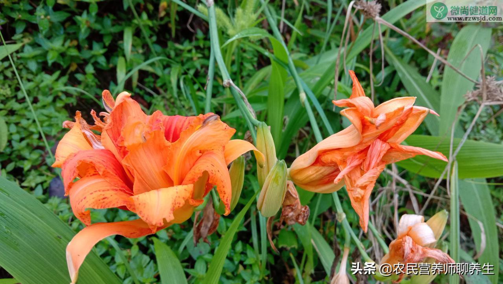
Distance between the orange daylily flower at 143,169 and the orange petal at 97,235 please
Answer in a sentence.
A straight line from the orange daylily flower at 143,169 to the orange petal at 97,235 would be 4.6 cm long.
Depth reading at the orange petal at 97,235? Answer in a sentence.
Looking through the camera, the orange petal at 97,235 is about 22.2 cm away.
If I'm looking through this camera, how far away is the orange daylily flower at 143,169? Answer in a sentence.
The z-distance from the camera to the orange daylily flower at 143,169 is 23.3 cm.
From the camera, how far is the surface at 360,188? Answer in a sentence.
The camera sees the surface at 360,188 at a depth of 24.4 cm.
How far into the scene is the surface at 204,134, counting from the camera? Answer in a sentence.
From the lens, the surface at 204,134 is about 23.7 cm away.
